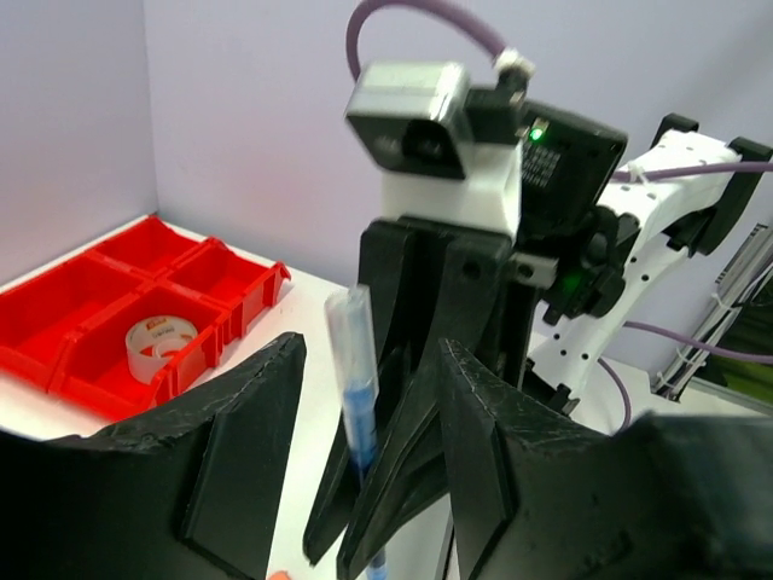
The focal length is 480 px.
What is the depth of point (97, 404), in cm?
51.7
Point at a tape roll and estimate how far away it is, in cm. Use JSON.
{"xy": [157, 338], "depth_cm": 62.5}
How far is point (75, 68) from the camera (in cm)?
68.0
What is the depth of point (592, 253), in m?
0.284
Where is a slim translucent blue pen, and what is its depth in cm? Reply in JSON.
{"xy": [347, 308], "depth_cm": 13.1}
